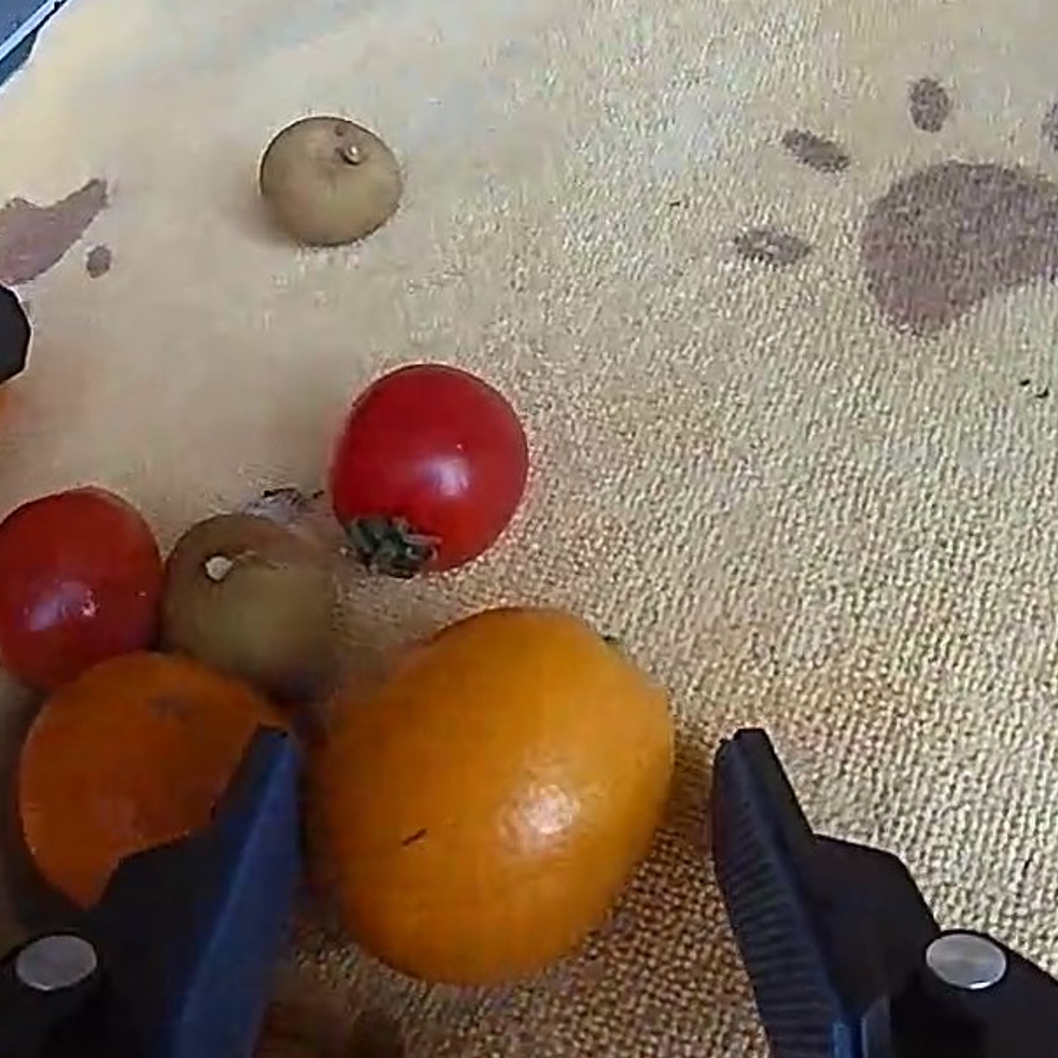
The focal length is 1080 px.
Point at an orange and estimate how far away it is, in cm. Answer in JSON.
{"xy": [489, 799], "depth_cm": 10.5}
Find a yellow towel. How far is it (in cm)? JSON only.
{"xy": [1015, 167], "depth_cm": 16.7}
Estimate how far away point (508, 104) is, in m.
0.220
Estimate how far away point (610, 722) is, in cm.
11.2
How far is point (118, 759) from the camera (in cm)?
11.9
